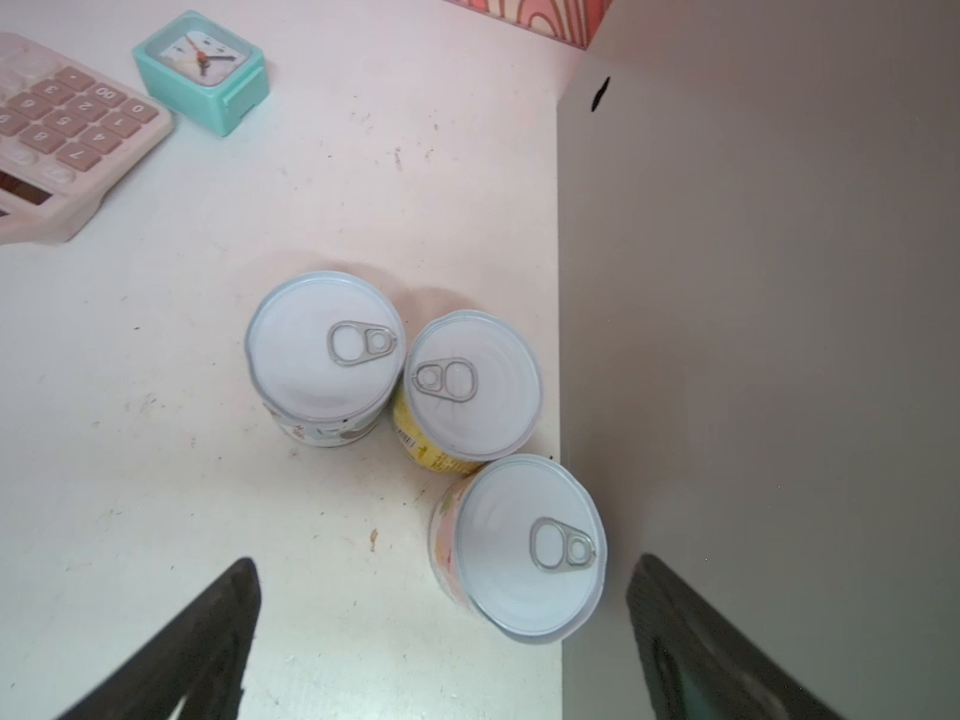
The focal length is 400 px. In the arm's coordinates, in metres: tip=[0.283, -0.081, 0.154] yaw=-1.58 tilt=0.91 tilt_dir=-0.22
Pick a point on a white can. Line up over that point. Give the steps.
White can: at (326, 351)
Where the gripper would land: (371, 561)
Gap right in the picture ≈ -0.035 m
Gap up in the picture ≈ 0.088 m
Picture right, in the arm's axes = (cos(yaw), sin(yaw)) = (cos(-1.58), sin(-1.58)) = (-0.009, -1.000)
Picture up, in the arm's axes = (-sin(yaw), cos(yaw)) = (1.000, -0.009)
Move = gap right * picture right + gap up * picture up = -0.035 * (-0.009, -1.000) + 0.088 * (1.000, -0.009) = (0.088, 0.034) m
New position = tip + move = (0.283, -0.081) + (0.088, 0.034) = (0.371, -0.047) m
Distance to move = sqrt(0.088^2 + 0.034^2) = 0.094 m
Already lined up (within 0.02 m)? 0.094 >= 0.02, so no
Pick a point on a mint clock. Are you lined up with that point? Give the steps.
Mint clock: at (201, 68)
Where the gripper would land: (371, 561)
Gap right in the picture ≈ -0.139 m
Gap up in the picture ≈ 0.287 m
Picture right, in the arm's axes = (cos(yaw), sin(yaw)) = (cos(-1.58), sin(-1.58)) = (-0.009, -1.000)
Picture up, in the arm's axes = (-sin(yaw), cos(yaw)) = (1.000, -0.009)
Move = gap right * picture right + gap up * picture up = -0.139 * (-0.009, -1.000) + 0.287 * (1.000, -0.009) = (0.288, 0.136) m
New position = tip + move = (0.283, -0.081) + (0.288, 0.136) = (0.571, 0.055) m
Distance to move = sqrt(0.288^2 + 0.136^2) = 0.318 m
Lined up (within 0.02 m)? 0.318 >= 0.02, so no
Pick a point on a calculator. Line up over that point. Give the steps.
Calculator: at (2, 136)
Where the gripper would land: (371, 561)
Gap right in the picture ≈ -0.227 m
Gap up in the picture ≈ 0.208 m
Picture right, in the arm's axes = (cos(yaw), sin(yaw)) = (cos(-1.58), sin(-1.58)) = (-0.009, -1.000)
Picture up, in the arm's axes = (-sin(yaw), cos(yaw)) = (1.000, -0.009)
Move = gap right * picture right + gap up * picture up = -0.227 * (-0.009, -1.000) + 0.208 * (1.000, -0.009) = (0.210, 0.225) m
New position = tip + move = (0.283, -0.081) + (0.210, 0.225) = (0.493, 0.144) m
Distance to move = sqrt(0.210^2 + 0.225^2) = 0.308 m
Already lined up (within 0.02 m)? 0.308 >= 0.02, so no
